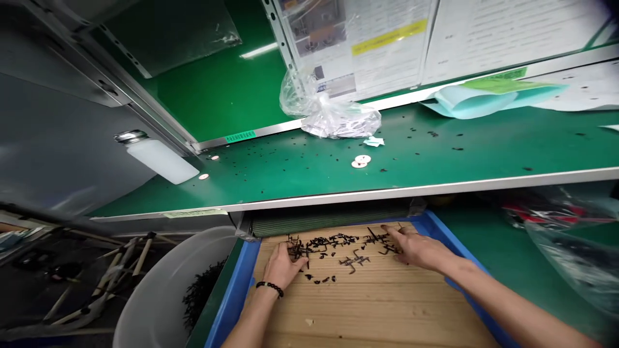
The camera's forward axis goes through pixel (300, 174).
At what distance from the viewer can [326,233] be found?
504mm

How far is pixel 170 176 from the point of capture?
0.29 m

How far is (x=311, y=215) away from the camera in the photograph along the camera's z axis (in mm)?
417

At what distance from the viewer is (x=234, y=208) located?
0.659 feet

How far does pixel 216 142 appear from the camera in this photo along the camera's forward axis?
0.44 meters

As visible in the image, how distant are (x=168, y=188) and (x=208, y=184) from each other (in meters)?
0.10

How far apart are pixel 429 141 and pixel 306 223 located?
0.37 meters

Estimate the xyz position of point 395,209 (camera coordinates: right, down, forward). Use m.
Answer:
(0.247, 0.120, 0.399)

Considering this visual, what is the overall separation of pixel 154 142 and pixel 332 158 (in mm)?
305

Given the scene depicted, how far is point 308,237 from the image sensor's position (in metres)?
0.51

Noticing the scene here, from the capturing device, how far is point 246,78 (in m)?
0.48

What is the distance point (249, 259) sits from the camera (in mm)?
481

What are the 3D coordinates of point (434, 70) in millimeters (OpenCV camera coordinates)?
(236, -244, 270)

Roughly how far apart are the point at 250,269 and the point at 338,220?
0.35 metres

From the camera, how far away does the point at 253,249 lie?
0.51 m

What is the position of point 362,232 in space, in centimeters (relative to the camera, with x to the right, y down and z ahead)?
(19.5, 23.8, 48.3)
